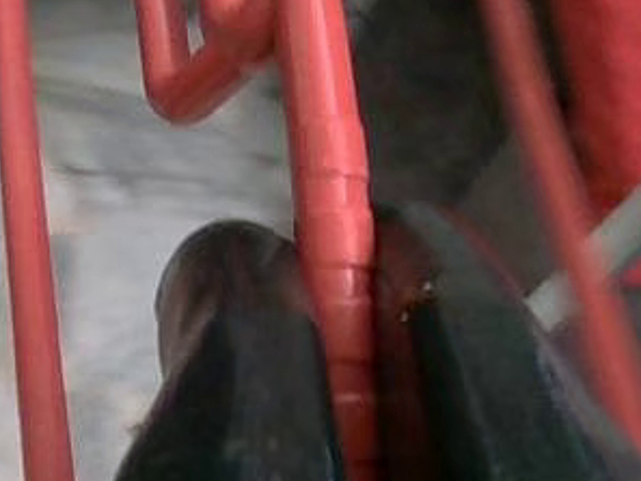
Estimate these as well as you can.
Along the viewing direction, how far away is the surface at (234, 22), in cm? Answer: It's 10.7 cm away.
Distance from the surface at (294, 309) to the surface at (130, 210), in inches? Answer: Somewhere around 41.7 in.
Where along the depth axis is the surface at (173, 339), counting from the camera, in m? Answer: Close to 0.080 m.
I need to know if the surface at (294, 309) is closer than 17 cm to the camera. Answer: Yes
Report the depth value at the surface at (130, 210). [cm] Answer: The depth is 110.5 cm.
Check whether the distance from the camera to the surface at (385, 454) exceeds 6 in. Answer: No
